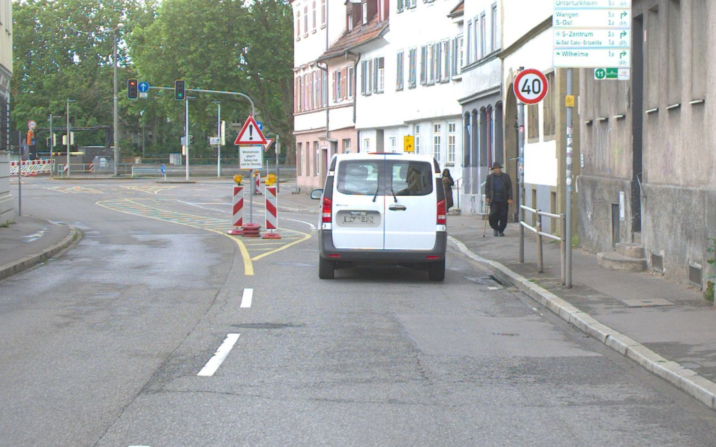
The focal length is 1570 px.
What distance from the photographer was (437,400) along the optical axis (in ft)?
36.2

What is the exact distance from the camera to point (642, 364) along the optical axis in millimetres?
13319

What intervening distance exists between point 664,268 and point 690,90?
278cm

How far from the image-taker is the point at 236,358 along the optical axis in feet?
43.3

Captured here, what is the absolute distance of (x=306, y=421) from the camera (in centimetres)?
1015

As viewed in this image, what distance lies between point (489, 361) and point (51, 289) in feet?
33.4

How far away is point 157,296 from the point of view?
2035 centimetres

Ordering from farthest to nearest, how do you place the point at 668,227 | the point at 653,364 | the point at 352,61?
the point at 352,61, the point at 668,227, the point at 653,364

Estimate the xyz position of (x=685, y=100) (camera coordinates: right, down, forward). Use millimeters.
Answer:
(4326, -1622, 20719)

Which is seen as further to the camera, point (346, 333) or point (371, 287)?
point (371, 287)

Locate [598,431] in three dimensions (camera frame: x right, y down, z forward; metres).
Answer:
(1.52, 1.30, 9.91)

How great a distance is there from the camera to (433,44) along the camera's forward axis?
204 ft

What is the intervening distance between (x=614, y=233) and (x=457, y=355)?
1310 centimetres

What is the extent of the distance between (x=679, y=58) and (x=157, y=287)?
7832 millimetres

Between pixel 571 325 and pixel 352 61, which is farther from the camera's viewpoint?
pixel 352 61

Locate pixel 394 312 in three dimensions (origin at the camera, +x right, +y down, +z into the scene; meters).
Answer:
(0.43, 1.03, 18.22)

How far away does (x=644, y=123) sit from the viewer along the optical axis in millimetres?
23825

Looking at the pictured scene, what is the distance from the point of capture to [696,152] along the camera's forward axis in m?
19.8

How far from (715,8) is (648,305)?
3.86 m

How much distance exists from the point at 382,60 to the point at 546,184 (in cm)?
3488

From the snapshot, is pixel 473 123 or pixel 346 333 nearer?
pixel 346 333

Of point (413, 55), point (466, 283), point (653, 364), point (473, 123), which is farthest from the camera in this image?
point (413, 55)

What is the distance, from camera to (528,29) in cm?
3974
